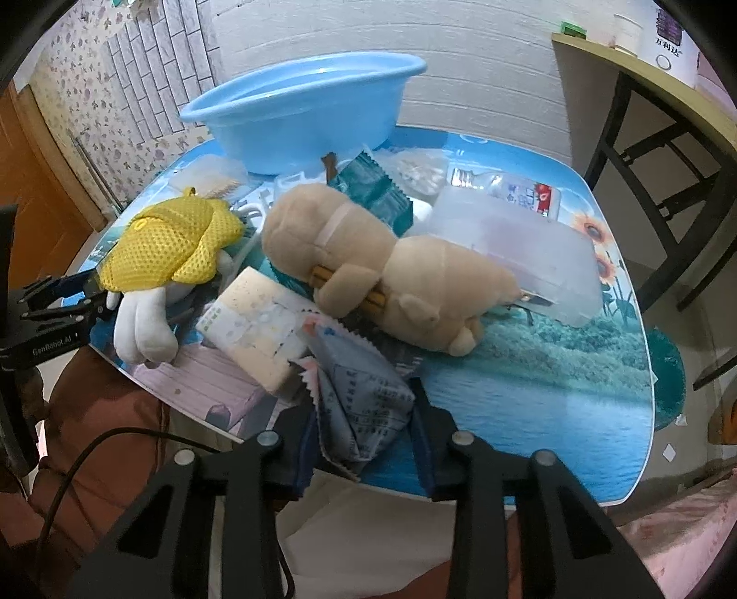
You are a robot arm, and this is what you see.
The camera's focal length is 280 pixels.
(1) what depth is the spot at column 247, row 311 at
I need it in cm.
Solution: 13.3 cm
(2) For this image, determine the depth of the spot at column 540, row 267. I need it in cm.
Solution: 13.0 cm
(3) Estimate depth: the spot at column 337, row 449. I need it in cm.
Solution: 10.1 cm
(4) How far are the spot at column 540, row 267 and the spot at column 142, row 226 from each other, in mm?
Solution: 233 mm
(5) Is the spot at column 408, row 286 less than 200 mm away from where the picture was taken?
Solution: Yep
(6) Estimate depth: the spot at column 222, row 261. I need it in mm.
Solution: 149 mm
